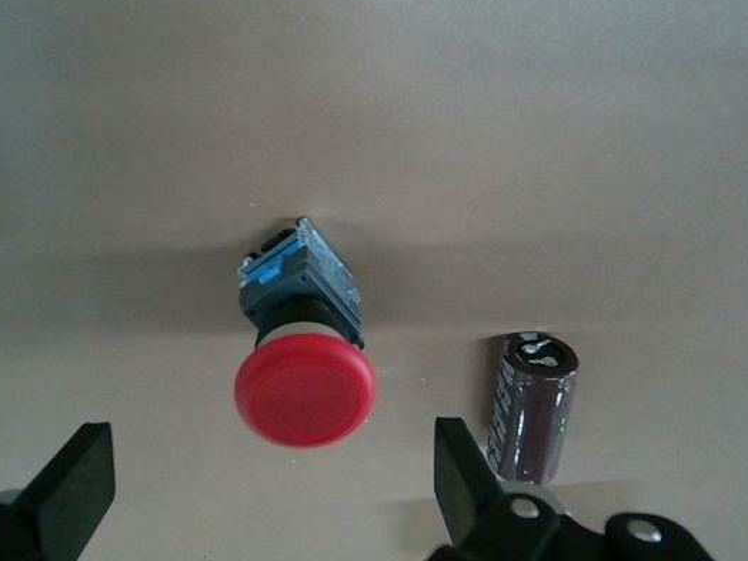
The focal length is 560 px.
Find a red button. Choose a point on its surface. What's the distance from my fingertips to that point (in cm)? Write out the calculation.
Where the fingertips would meet: at (276, 433), depth ≈ 16.4 cm
Red button: at (304, 390), depth ≈ 14.6 cm
Forward = object depth − fingertip depth = 14.6 − 16.4 = -1.8 cm
Right of the fingertips ≈ 0.9 cm
Down from the fingertips ≈ -1.8 cm
Straight-line distance = √(forward² + right² + down²) = √((-1.8)² + 0.9² + (-1.8)²) = 2.7 cm
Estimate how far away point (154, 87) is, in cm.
18.7
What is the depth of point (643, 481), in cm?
27.8
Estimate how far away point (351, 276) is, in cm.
21.9
